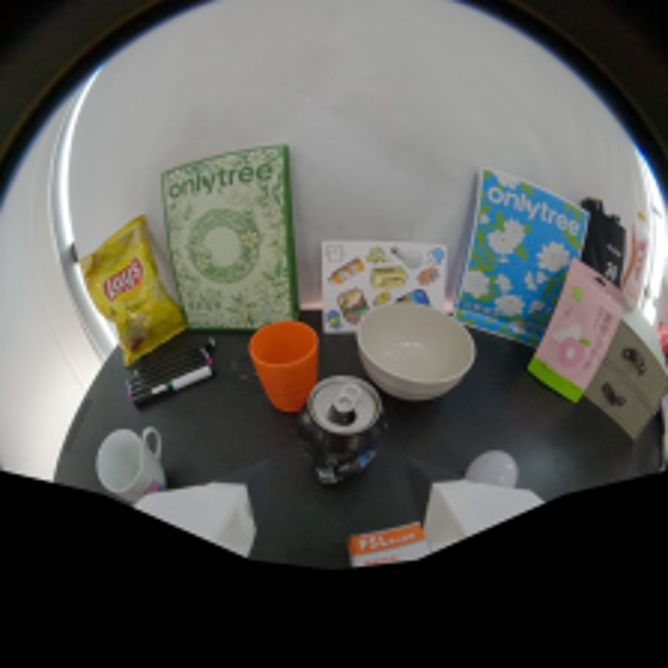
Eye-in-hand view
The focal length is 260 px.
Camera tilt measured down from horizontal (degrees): 39 deg
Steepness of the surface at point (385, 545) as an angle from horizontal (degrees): 2 deg
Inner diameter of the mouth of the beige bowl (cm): 13.8 cm
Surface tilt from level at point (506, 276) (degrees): 88 deg
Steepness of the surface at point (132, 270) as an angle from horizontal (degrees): 64 deg
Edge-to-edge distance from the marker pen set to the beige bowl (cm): 20.7 cm
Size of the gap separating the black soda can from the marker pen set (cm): 19.5 cm
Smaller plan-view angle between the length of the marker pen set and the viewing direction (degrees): 62 deg
